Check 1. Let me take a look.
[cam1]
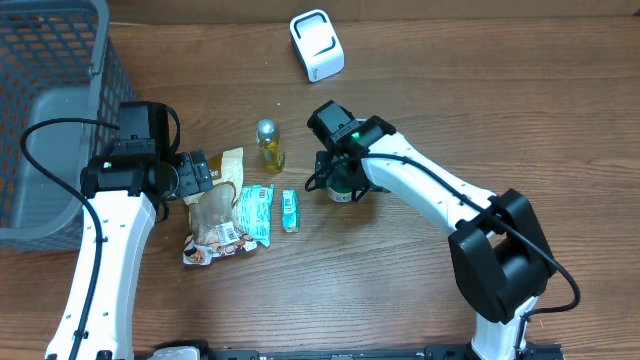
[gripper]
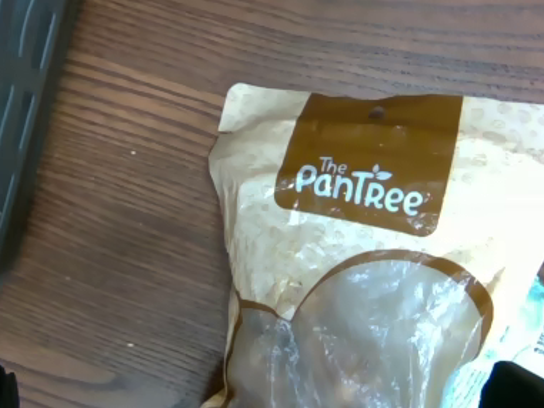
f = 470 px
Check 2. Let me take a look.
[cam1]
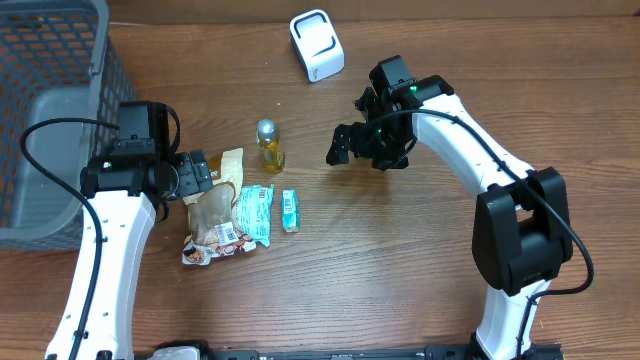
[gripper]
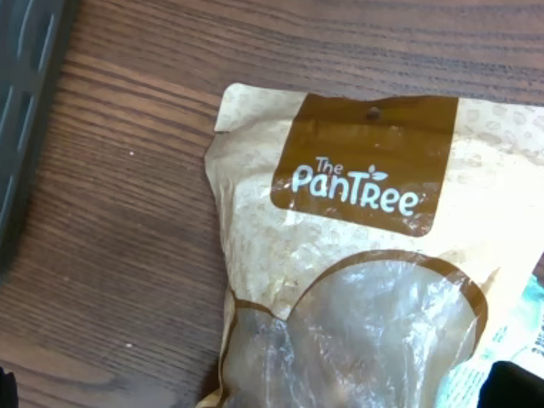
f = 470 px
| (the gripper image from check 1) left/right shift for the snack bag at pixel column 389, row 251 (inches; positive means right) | 2.6 |
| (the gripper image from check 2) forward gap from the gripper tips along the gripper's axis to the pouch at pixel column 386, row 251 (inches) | 4.0 |
